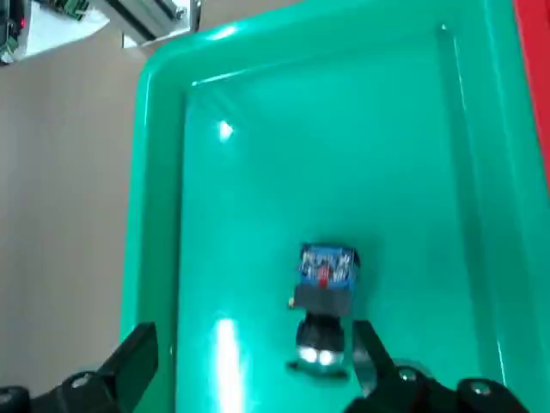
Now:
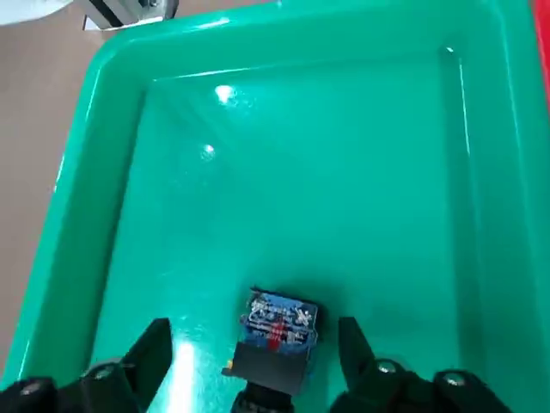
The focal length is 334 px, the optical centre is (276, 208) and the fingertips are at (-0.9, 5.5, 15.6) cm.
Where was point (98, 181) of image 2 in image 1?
[161, 172]
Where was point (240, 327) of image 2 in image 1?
[296, 274]
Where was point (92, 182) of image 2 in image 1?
[157, 174]
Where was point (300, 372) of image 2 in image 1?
[345, 300]
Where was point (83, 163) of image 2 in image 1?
[148, 160]
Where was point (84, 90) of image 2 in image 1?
[138, 102]
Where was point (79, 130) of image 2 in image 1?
[140, 135]
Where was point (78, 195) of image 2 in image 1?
[149, 185]
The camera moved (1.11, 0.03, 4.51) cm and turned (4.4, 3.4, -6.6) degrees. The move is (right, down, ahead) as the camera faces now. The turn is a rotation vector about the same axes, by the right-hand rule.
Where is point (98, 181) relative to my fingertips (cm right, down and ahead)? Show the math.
In image 1: (161, 172)
Lens distortion: small
Without the rotation = (161, 172) rotated by (-4.4, -3.4, 6.6) degrees = (143, 183)
Disparity in x = 143 - 98 = 45 px
Pixels from centre = 143 - 276 = -133 px
Depth = (focal length * move right - pixels from centre * move ahead) / disparity = (334 * 1.11 - (-133) * 4.51) / 45 = (370.74 - (-599.83)) / 45 = 970.57 / 45 = 21.6 cm
Right of the camera = (x - centre x) * depth / focal length = (98 - 276) * 21.6 / 334 = -11.5 cm
Down from the camera = (y - centre y) * depth / focal length = (181 - 208) * 21.6 / 334 = -1.7 cm
Offset = (right, down, depth) - fingertips = (-11.5, -1.7, 21.6) - (-0.9, 5.5, 15.6) = (-10.6, -7.2, 6.0) cm
Between the fingers? no
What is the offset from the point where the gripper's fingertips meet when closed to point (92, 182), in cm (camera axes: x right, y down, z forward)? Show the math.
In image 1: (157, 174)
Lens distortion: small
Without the rotation = (157, 174) rotated by (-4.4, -3.4, 6.6) degrees = (138, 184)
Disparity in x = 138 - 92 = 46 px
Pixels from centre = 138 - 276 = -138 px
Depth = (focal length * move right - pixels from centre * move ahead) / disparity = (334 * 1.11 - (-138) * 4.51) / 46 = (370.74 - (-622.38)) / 46 = 993.12 / 46 = 21.6 cm
Right of the camera = (x - centre x) * depth / focal length = (92 - 276) * 21.6 / 334 = -11.9 cm
Down from the camera = (y - centre y) * depth / focal length = (182 - 208) * 21.6 / 334 = -1.7 cm
Offset = (right, down, depth) - fingertips = (-11.9, -1.7, 21.6) - (-0.9, 5.5, 15.6) = (-11.0, -7.2, 6.0) cm
Between the fingers? no
